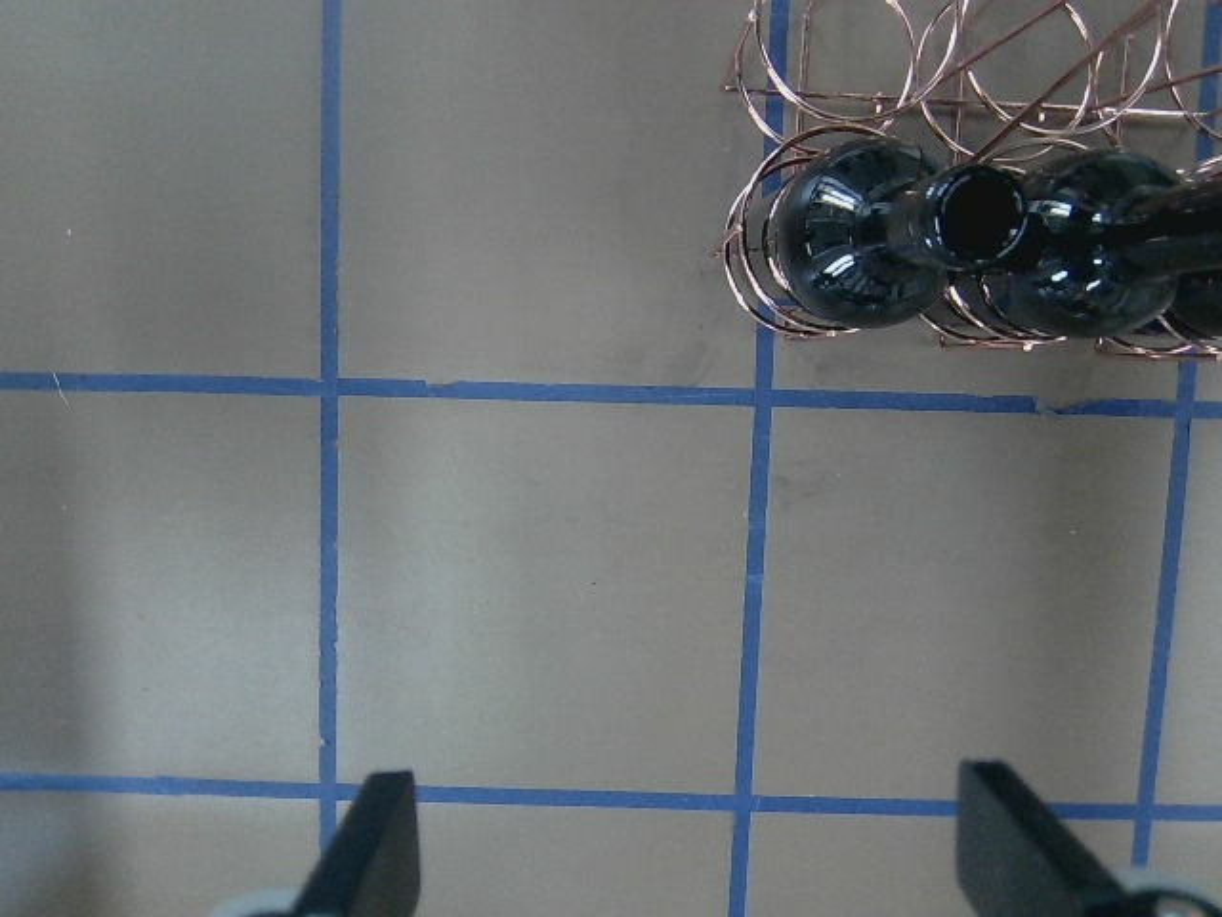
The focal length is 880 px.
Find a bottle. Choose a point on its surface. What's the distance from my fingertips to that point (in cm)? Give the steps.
Where the fingertips would meet: pixel (682, 784), depth ≈ 16.0 cm
Bottle: pixel (871, 230), depth ≈ 30.2 cm
Forward = object depth - fingertip depth = 30.2 - 16.0 = 14.2 cm
Right of the fingertips ≈ 7.4 cm
Down from the fingertips ≈ -13.6 cm
Total distance = √(forward² + right² + down²) = √(14.2² + 7.4² + (-13.6)²) = 21.0 cm
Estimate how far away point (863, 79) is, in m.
0.474
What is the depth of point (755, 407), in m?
0.493
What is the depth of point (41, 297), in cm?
49.0
